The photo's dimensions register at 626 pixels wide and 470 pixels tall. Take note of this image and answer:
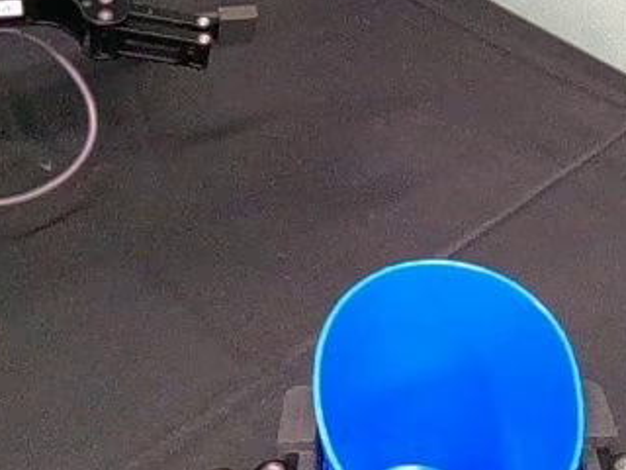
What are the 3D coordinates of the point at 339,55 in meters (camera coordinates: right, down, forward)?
(0.018, -0.123, 0.523)

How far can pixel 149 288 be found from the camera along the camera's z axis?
0.37 meters

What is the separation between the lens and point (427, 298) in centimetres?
18.1

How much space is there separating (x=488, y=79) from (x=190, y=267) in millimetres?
250

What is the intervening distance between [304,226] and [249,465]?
0.14 metres

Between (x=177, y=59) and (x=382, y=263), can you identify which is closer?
(x=177, y=59)

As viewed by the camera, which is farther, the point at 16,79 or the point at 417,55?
the point at 417,55

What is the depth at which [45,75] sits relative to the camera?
1.610 feet

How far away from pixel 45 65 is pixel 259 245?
0.21 m

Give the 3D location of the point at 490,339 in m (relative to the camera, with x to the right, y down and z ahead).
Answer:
(0.042, 0.025, 0.181)

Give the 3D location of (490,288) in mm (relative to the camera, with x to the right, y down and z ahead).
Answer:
(41, 12, 175)

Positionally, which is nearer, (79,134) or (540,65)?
(79,134)

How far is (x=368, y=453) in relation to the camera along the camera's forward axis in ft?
0.69

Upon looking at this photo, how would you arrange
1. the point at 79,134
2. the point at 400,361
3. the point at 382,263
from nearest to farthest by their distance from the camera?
the point at 400,361
the point at 382,263
the point at 79,134

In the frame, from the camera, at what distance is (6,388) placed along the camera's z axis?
333 mm

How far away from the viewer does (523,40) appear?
1.800ft

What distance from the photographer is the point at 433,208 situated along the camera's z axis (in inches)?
16.39

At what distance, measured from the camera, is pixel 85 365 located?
13.42 inches

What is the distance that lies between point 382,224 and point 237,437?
140mm

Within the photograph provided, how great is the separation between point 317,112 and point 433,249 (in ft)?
0.43

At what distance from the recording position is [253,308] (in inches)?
14.34

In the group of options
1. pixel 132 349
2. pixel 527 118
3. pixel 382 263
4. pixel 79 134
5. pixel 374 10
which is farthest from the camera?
pixel 374 10

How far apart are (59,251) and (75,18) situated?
11.3cm
